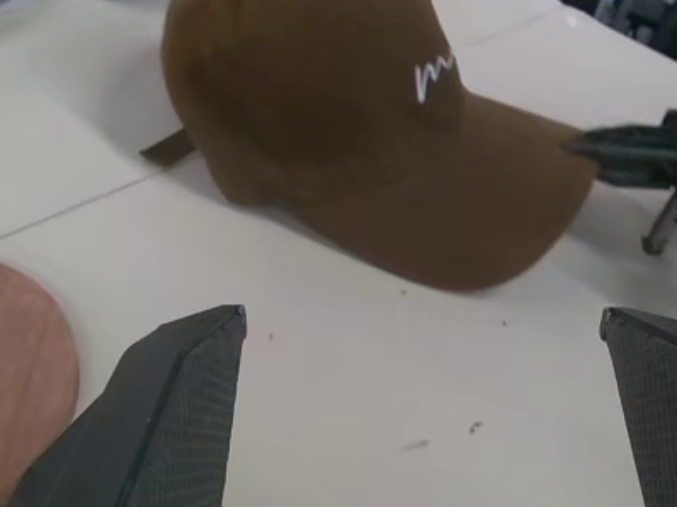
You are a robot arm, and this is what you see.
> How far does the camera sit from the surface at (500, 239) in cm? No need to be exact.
36
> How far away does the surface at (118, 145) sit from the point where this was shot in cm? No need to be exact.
39
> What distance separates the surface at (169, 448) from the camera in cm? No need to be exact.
7
